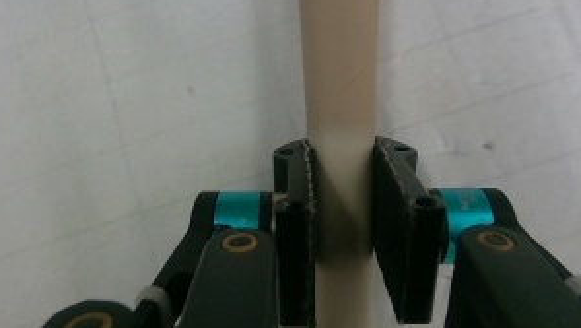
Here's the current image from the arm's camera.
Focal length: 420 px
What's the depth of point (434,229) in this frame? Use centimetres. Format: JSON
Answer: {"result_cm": 6.8}
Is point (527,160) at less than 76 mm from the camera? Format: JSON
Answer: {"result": false}
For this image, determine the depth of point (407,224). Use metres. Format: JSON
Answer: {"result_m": 0.069}
